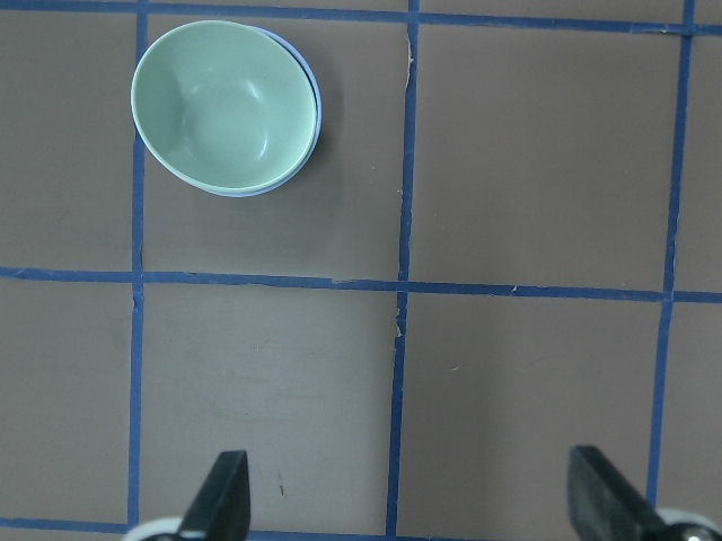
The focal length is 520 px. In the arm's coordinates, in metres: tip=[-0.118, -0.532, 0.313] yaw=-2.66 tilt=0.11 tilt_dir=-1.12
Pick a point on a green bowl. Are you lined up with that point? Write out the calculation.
Green bowl: at (222, 106)
Spot straight below the gripper: (379, 333)
Error right in the image ≈ -0.135 m
Error up in the image ≈ 0.205 m
Image right, in the arm's axes = (cos(yaw), sin(yaw)) = (cos(-2.66), sin(-2.66)) = (-0.886, -0.463)
Image up, in the arm's axes = (-sin(yaw), cos(yaw)) = (0.463, -0.886)
Move = error right × image right + error up × image up = -0.135 × (-0.886, -0.463) + 0.205 × (0.463, -0.886) = (0.215, -0.119) m
Target = tip + move = (-0.118, -0.532) + (0.215, -0.119) = (0.097, -0.651) m
Length of the move = √(0.215² + (-0.119)²) = 0.246 m
Lined up (within 0.02 m)? 0.246 ≥ 0.02, so no
